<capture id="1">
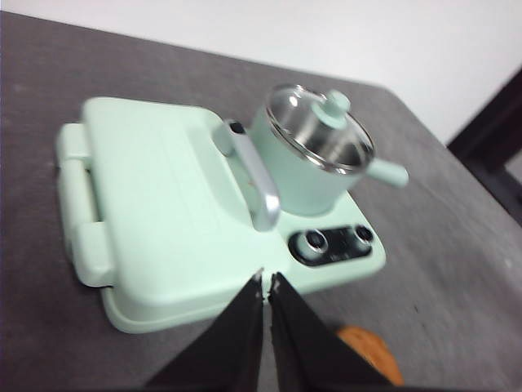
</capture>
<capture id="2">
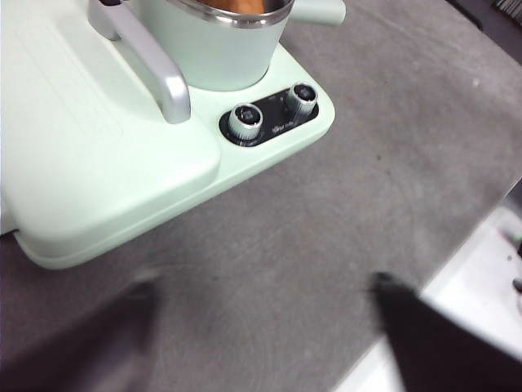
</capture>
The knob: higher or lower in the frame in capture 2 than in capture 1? higher
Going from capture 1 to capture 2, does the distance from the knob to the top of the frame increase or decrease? decrease
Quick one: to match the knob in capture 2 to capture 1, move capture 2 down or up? down
